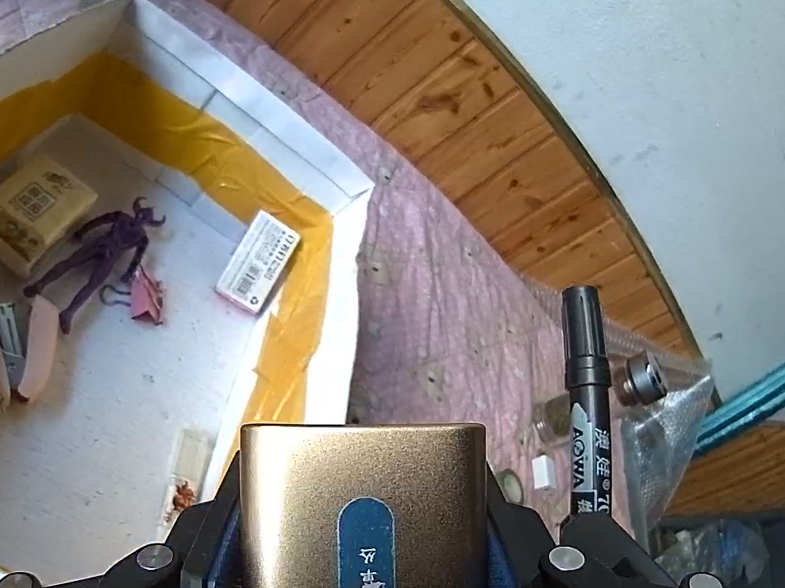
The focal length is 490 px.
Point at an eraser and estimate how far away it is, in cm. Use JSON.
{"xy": [258, 263], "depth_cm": 35.2}
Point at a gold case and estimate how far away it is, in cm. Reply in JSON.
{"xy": [363, 549], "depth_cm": 8.3}
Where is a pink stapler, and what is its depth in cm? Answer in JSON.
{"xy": [16, 351], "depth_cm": 20.9}
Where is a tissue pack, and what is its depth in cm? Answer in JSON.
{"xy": [34, 212], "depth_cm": 23.9}
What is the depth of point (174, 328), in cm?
31.3
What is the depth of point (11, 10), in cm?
29.5
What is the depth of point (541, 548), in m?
0.080
